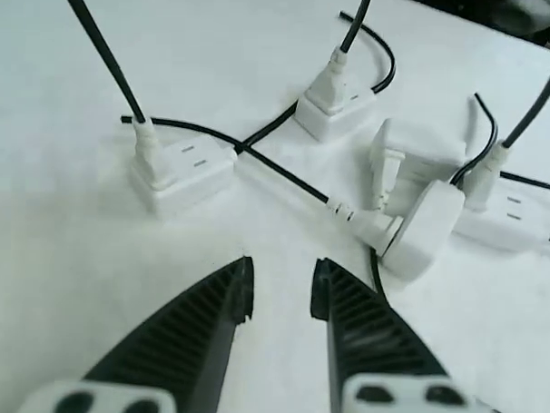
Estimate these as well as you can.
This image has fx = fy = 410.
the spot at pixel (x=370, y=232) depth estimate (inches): 9.2
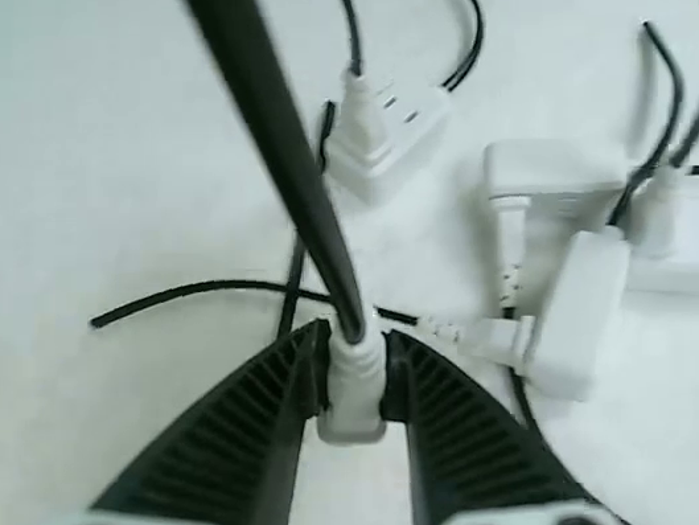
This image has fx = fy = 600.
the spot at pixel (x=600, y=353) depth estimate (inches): 7.0
